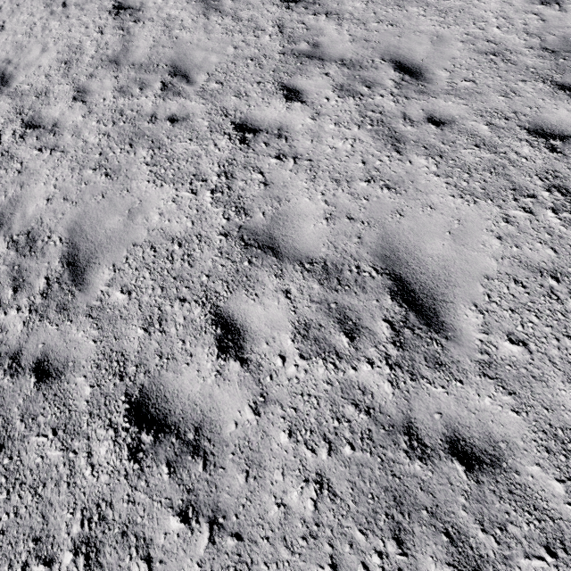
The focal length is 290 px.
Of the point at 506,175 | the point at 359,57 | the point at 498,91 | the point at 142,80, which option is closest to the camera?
the point at 506,175

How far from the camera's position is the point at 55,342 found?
3.20m

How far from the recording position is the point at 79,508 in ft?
7.88

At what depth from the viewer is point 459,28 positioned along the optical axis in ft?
16.8

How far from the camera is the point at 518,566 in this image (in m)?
1.95

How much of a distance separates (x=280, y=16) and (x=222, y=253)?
5.85 m

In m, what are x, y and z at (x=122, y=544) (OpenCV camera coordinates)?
(-1.28, 2.04, 2.25)

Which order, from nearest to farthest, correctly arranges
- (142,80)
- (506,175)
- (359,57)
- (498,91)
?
(506,175) < (498,91) < (359,57) < (142,80)

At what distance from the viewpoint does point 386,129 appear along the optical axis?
4.11 m

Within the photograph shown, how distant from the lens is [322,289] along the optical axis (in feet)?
10.2

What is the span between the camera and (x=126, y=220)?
390 cm

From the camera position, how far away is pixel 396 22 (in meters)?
5.42

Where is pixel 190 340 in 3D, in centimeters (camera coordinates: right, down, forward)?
(-100, 58, 302)

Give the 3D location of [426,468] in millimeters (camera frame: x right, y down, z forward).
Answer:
(1119, 1460, 2273)

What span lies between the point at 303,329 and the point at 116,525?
2.24 m

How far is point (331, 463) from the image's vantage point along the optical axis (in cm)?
236

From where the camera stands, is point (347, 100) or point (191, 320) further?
point (347, 100)

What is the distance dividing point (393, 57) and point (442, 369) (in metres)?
5.26

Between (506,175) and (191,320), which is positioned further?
(506,175)

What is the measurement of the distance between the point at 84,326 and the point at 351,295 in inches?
119

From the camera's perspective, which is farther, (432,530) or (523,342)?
(523,342)

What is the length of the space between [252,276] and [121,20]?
768 cm

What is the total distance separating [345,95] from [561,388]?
4.69 meters
